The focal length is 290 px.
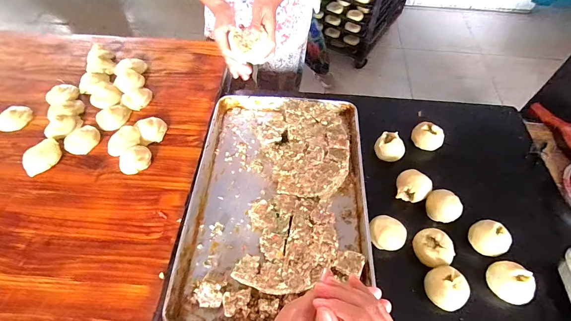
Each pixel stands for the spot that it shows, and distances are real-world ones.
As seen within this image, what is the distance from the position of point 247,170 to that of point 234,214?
0.421 ft

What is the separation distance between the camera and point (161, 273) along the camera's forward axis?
57.9cm

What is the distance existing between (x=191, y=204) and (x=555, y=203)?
2.989 ft

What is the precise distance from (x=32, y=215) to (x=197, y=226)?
367mm

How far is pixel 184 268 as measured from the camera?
1.982 ft

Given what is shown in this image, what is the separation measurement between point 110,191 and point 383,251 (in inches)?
25.86

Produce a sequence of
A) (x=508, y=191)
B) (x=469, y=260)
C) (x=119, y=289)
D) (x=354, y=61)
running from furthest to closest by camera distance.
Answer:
(x=354, y=61)
(x=508, y=191)
(x=469, y=260)
(x=119, y=289)

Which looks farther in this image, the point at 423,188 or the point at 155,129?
the point at 155,129

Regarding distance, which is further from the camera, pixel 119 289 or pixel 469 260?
pixel 469 260

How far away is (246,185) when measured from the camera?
73.8 centimetres

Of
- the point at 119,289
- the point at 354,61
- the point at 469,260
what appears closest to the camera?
the point at 119,289

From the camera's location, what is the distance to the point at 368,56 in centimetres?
203.9

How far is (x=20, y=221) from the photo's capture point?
25.03 inches

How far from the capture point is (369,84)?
2.068 meters

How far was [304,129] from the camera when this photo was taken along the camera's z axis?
0.768 m

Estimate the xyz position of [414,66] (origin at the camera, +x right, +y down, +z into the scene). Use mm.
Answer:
(1002, -729, 2214)

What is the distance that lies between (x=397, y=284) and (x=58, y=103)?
1003 millimetres

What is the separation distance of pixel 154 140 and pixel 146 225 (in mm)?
240

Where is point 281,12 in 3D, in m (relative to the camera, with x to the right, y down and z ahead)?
(-0.013, -0.439, 0.847)

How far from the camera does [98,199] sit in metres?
0.677

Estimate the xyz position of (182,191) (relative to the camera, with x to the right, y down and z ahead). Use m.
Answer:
(-0.245, 0.073, 0.684)

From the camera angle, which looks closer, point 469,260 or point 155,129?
point 469,260

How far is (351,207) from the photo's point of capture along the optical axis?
699 millimetres
